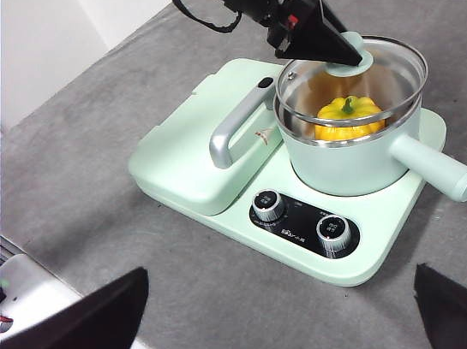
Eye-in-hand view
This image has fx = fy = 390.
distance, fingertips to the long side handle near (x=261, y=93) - 38 centimetres
